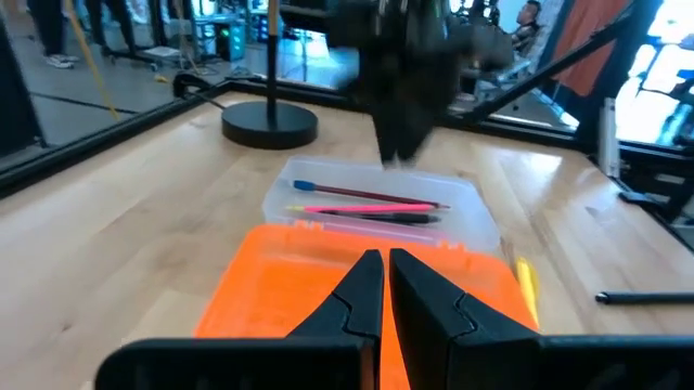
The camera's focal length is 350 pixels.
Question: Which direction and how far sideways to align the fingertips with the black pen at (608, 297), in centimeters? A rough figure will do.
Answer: 23 centimeters to the right, approximately.

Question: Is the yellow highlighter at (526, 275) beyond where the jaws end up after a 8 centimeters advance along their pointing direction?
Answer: Yep

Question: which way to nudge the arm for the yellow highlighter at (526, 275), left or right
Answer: The answer is right.

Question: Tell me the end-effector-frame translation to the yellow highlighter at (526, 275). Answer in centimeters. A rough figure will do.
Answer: It's 15 centimeters to the right, 12 centimeters down and 19 centimeters forward in the gripper's frame.

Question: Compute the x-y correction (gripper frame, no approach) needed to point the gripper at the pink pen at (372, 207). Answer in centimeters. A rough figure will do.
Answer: The alignment correction needed for the pink pen at (372, 207) in the gripper's own frame is 1 centimeter to the right and 9 centimeters down.

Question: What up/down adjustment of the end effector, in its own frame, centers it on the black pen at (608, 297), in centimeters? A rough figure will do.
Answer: The up/down offset of the black pen at (608, 297) from the tool axis, in gripper coordinates, is 14 centimeters down.

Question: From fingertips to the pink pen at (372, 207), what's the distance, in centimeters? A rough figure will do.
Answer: About 28 centimeters from the pink pen at (372, 207).

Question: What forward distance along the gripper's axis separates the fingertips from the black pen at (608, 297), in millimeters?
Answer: Close to 173 millimeters.

